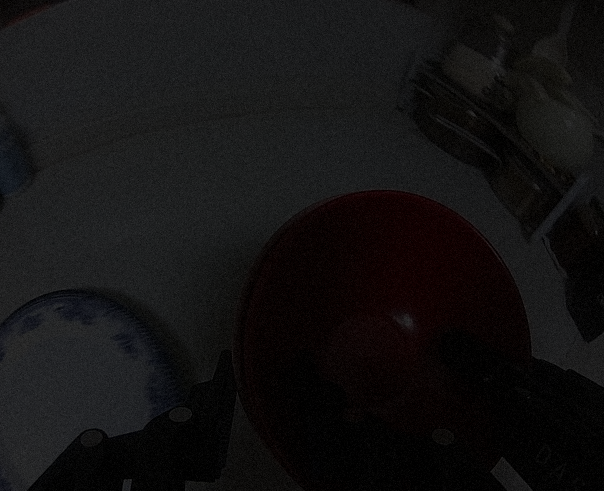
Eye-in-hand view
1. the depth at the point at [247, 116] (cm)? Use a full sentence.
In camera coordinates, the point at [247, 116] has a depth of 46.3 cm.
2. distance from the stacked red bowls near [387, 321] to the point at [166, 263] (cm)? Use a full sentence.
The Euclidean distance from the stacked red bowls near [387, 321] to the point at [166, 263] measures 21.1 cm.
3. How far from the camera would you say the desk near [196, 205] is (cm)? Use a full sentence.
The camera is separated from the desk near [196, 205] by 31.9 cm.
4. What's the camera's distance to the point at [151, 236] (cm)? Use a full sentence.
The point at [151, 236] is at a depth of 28.3 cm.
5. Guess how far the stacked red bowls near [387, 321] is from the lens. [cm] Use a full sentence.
The distance between the lens and the stacked red bowls near [387, 321] is 15.3 cm.
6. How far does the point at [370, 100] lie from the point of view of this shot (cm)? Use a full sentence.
The z-distance from the camera to the point at [370, 100] is 55.7 cm.
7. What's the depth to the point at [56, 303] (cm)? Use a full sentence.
The estimated depth of the point at [56, 303] from the camera is 19.1 cm.
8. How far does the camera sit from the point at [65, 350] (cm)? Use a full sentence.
The distance from the camera to the point at [65, 350] is 18.8 cm.
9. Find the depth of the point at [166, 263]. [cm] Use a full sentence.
Relative to the camera, the point at [166, 263] sits at a depth of 26.6 cm.
